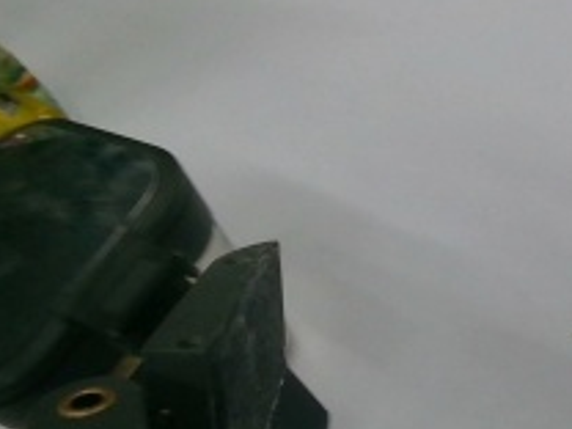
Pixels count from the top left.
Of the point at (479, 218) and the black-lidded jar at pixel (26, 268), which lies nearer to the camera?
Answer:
The black-lidded jar at pixel (26, 268)
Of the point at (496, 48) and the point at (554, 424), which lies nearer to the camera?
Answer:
The point at (554, 424)
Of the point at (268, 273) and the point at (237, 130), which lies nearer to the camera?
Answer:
The point at (268, 273)
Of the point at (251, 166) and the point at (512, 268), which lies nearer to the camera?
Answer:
The point at (512, 268)
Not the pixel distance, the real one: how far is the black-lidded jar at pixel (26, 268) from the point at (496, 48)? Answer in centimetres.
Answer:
22.4 cm
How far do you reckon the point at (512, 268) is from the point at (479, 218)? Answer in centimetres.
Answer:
2.7 cm
